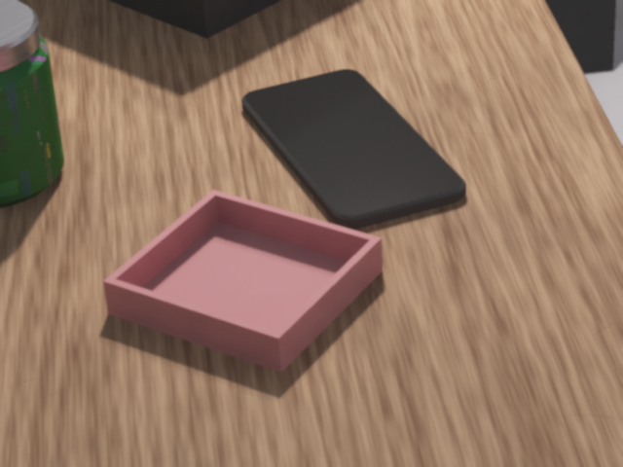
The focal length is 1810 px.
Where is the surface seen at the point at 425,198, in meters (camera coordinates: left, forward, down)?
(-0.062, 0.976, -0.019)

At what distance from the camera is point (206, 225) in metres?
0.967

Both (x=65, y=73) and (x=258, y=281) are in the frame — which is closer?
(x=258, y=281)

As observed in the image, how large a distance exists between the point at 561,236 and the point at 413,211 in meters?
0.081

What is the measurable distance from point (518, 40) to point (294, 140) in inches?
7.49

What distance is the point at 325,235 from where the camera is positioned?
0.938 metres

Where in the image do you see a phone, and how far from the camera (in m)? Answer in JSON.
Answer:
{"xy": [352, 149], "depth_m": 1.024}

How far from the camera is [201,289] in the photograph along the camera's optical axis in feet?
3.028

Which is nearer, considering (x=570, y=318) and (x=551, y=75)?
(x=570, y=318)

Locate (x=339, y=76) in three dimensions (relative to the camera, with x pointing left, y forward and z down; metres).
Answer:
(-0.017, 1.098, -0.095)

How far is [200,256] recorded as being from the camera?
949 millimetres

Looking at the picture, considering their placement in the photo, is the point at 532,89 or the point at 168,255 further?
the point at 532,89

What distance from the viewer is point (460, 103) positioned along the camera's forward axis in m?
1.079

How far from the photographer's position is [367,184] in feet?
3.251

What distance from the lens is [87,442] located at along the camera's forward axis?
2.721 ft

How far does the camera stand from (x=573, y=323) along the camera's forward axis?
0.887 metres

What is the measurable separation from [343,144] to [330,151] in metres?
0.010

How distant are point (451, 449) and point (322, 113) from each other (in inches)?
11.98
